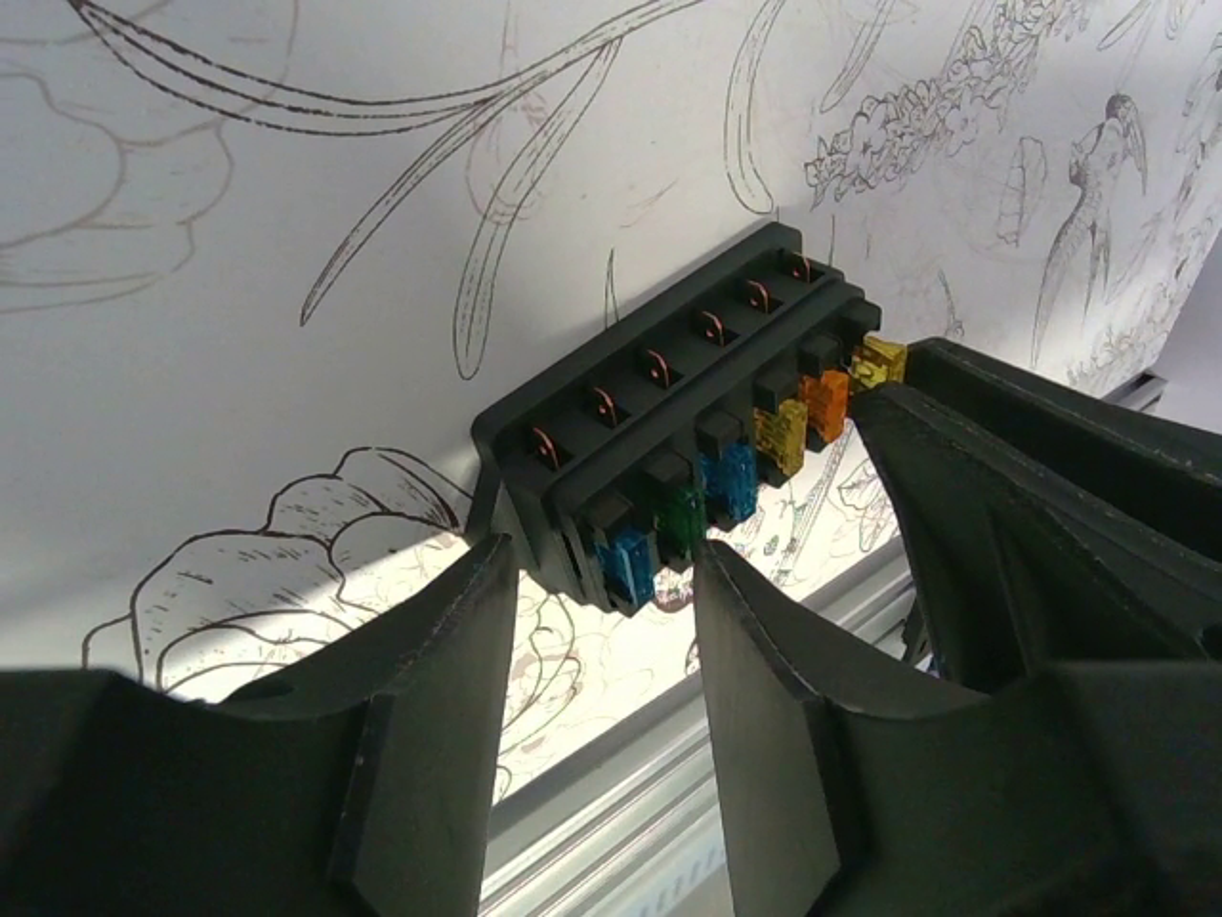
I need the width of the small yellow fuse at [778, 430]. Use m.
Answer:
0.011 metres
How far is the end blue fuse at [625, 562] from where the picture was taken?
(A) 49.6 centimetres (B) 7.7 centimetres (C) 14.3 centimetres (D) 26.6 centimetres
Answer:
C
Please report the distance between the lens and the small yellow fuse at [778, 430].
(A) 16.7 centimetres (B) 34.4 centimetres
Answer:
A
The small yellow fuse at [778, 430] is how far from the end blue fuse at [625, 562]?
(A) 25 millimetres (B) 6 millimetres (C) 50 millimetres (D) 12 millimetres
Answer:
C
